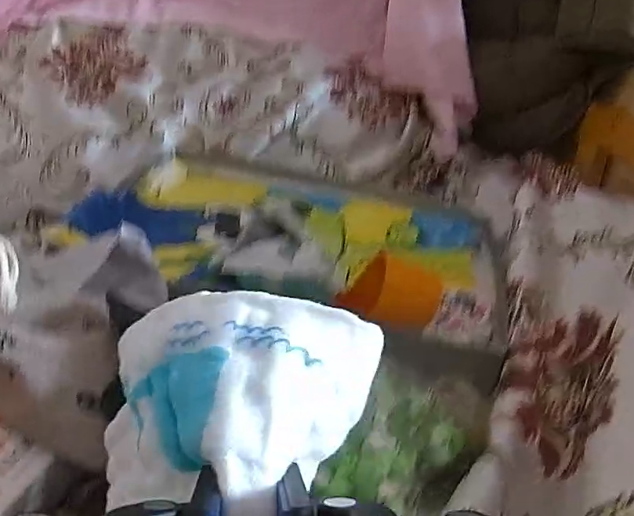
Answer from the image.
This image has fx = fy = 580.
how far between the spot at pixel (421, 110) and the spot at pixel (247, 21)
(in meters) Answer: 0.296
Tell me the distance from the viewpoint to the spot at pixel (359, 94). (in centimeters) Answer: 74.4
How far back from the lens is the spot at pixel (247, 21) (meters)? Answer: 0.834
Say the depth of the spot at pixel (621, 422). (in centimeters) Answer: 28.3
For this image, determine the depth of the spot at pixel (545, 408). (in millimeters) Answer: 352
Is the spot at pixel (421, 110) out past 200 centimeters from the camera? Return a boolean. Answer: false
